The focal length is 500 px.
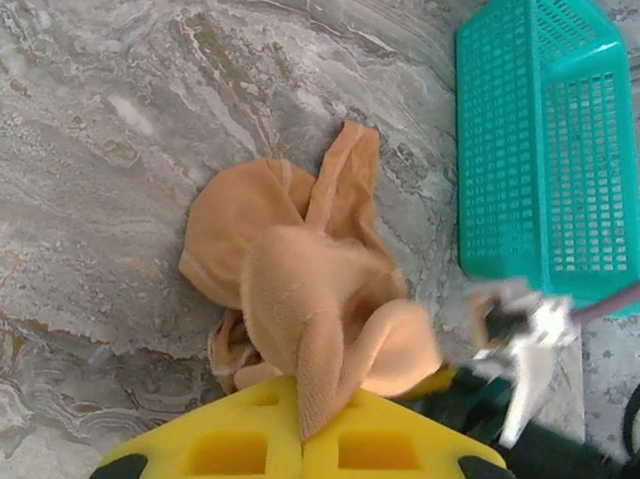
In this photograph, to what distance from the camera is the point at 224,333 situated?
0.322 meters

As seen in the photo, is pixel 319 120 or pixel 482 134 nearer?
pixel 319 120

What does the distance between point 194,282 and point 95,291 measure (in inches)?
2.37

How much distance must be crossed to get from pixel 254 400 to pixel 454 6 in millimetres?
591

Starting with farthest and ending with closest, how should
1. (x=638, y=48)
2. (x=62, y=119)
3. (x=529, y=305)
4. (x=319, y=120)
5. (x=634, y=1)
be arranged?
(x=638, y=48) > (x=634, y=1) > (x=319, y=120) > (x=62, y=119) > (x=529, y=305)

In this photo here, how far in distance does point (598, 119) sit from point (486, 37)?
224 mm

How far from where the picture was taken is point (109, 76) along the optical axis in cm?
29.2

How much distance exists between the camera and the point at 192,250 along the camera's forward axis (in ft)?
1.022

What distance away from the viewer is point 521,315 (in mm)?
246

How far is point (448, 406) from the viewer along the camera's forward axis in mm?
265

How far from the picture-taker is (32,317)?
10.08 inches

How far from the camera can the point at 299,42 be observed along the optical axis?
0.400m

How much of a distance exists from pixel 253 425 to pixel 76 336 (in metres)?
0.237

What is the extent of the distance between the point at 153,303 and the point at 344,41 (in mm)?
284

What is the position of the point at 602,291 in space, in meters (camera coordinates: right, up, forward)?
(0.329, -0.060, 0.596)

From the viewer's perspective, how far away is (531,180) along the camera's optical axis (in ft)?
1.460

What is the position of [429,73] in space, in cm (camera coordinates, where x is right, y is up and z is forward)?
(11.5, 17.5, 52.2)

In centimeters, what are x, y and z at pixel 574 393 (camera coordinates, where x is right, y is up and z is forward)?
(34.2, -20.7, 68.9)

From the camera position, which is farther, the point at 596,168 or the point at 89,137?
the point at 596,168

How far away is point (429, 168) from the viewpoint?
0.507 m

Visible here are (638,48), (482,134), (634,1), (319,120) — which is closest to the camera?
(319,120)

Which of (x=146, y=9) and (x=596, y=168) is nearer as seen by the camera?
(x=146, y=9)

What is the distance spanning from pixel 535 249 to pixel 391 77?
0.206m
